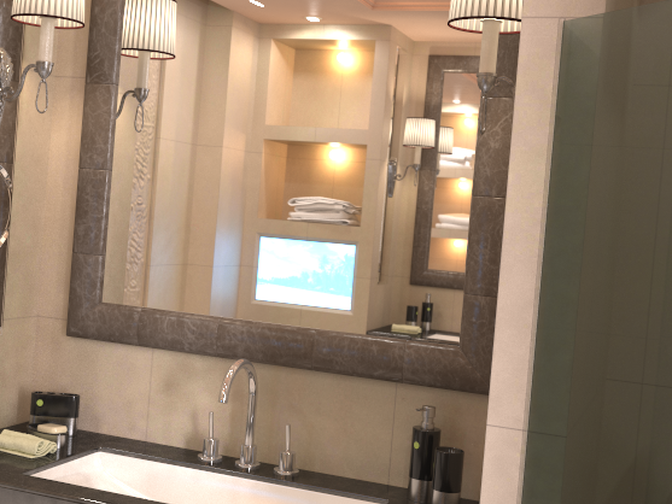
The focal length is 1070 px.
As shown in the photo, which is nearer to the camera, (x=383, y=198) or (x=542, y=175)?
(x=542, y=175)

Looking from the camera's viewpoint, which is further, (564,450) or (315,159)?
(564,450)

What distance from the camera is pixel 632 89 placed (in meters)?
3.93

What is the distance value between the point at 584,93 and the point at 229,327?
1.75m

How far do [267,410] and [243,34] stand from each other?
0.92m

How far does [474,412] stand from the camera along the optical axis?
2.45m

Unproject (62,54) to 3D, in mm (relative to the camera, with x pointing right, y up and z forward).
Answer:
(-725, 523, 2782)

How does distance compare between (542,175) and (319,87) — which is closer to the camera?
(542,175)

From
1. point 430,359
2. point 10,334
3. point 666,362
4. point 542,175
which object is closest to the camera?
point 542,175

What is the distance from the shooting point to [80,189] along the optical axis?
273 cm

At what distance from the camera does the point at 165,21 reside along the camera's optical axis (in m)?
2.66

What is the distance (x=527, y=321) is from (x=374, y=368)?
85cm

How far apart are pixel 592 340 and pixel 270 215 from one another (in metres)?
1.45

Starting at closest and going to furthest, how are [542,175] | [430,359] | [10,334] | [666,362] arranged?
[542,175] → [430,359] → [10,334] → [666,362]

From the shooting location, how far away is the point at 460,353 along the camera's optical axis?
2.42 metres

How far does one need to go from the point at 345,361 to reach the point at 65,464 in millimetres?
696

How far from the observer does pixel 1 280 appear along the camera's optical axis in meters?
2.64

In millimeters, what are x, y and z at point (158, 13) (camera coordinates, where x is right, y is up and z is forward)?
(-448, 602, 2670)

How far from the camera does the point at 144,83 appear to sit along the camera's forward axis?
8.81ft

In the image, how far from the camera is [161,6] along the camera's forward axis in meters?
2.67

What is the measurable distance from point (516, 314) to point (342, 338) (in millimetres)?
884

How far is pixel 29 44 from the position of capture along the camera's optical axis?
2.67 metres

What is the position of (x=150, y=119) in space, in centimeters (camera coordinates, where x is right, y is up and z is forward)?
(-47, 33, 268)
